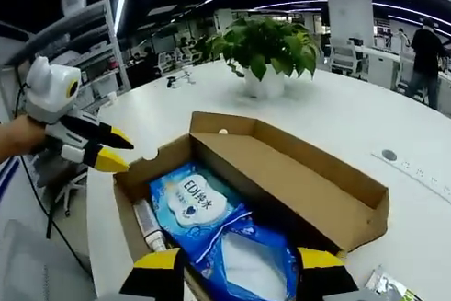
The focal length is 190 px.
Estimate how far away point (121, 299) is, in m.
0.052
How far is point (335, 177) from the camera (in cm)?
28.3
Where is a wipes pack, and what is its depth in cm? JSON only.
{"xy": [191, 205], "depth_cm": 26.7}
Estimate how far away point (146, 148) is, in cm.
49.4
